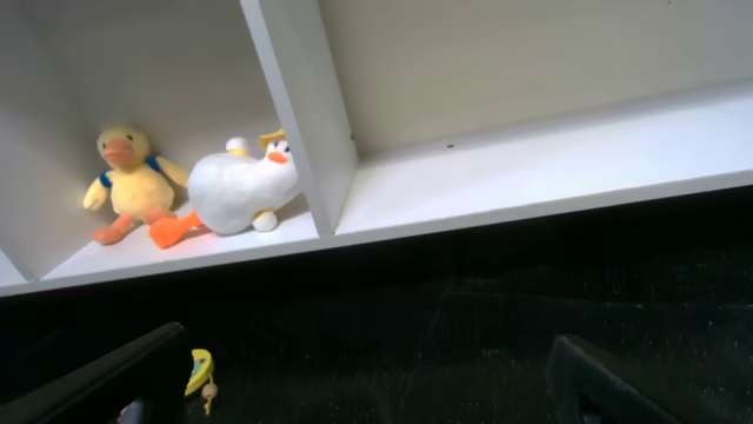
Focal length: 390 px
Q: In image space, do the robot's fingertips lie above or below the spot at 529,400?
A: above
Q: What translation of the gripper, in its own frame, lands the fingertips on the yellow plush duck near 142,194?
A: left 10.5 inches, then down 4.4 inches, then forward 12.3 inches
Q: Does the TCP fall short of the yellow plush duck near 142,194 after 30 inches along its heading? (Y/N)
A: N
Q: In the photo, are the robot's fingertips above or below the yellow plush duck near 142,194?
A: below
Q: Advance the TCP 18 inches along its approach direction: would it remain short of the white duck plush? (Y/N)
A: N
